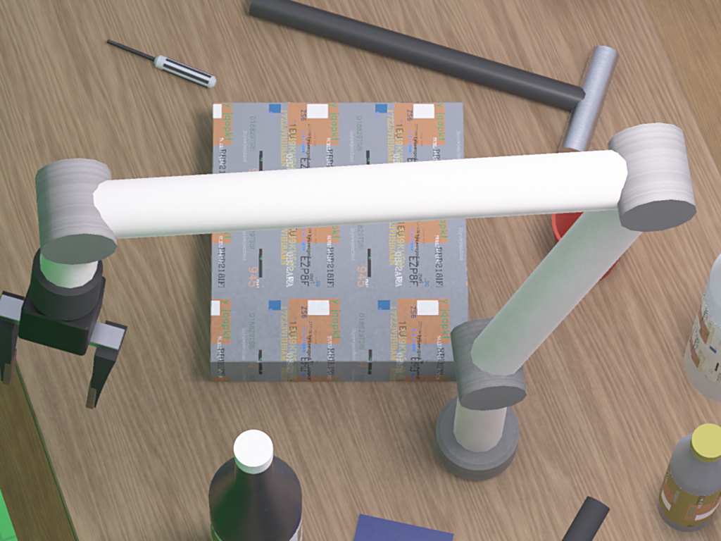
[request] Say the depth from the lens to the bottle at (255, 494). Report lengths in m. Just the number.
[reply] 2.4
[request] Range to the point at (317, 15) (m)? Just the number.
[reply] 2.8
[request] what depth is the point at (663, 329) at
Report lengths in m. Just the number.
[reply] 2.7
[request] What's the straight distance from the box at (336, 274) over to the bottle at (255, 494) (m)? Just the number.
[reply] 0.3
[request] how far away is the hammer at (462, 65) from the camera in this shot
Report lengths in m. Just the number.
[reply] 2.8
